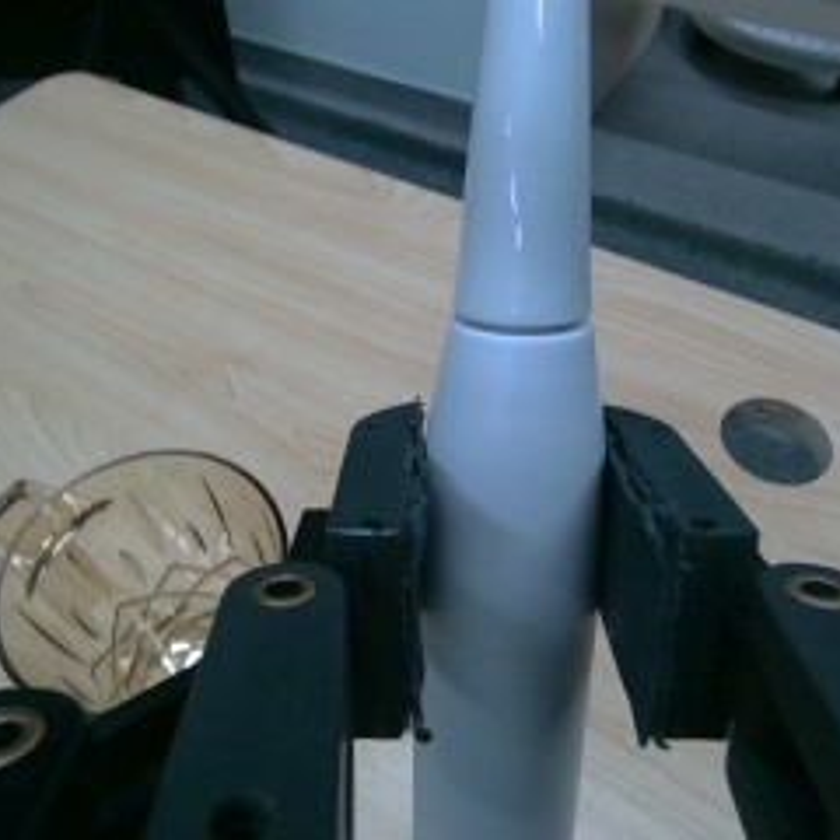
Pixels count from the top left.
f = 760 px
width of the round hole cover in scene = 50 millimeters
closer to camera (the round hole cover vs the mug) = The mug
